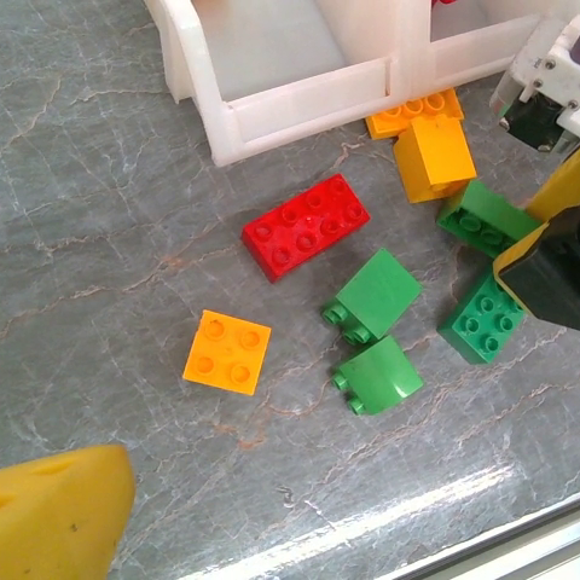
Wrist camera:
Query: To list the orange lego at [228, 349] ahead of the green brick at [371, 302] when naming things across the image from one edge to the other, which edge, right or left, do you begin at?
Result: left
Query: If a tool must reach the orange lego at [228, 349] from the side not facing the green brick at [371, 302], is that left or right, from the camera's view?
Result: left
